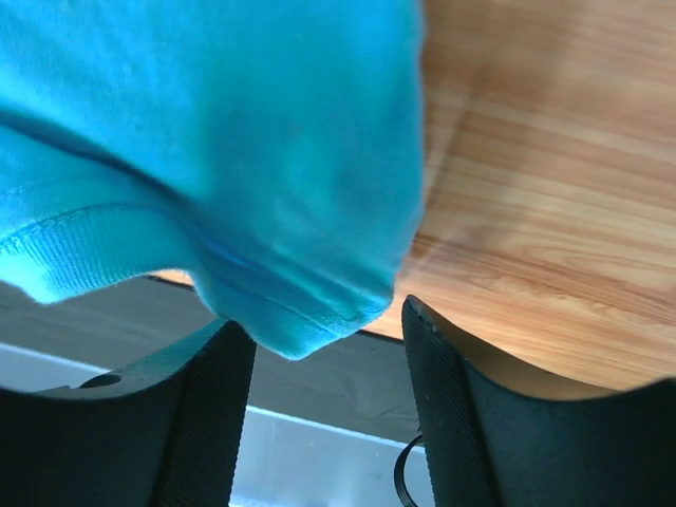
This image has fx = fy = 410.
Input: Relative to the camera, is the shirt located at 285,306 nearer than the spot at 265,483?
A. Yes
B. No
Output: A
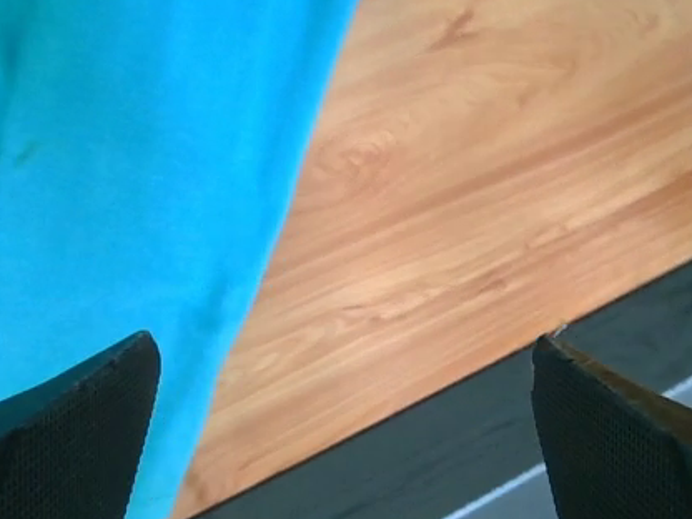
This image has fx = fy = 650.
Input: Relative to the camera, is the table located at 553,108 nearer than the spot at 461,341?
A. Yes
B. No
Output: A
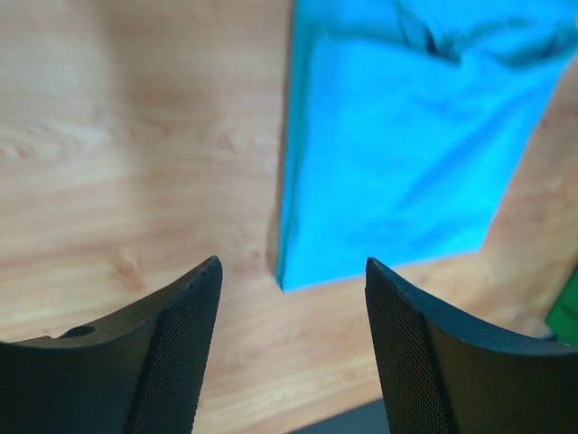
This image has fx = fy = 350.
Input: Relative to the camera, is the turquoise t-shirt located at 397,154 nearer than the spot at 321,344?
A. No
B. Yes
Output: B
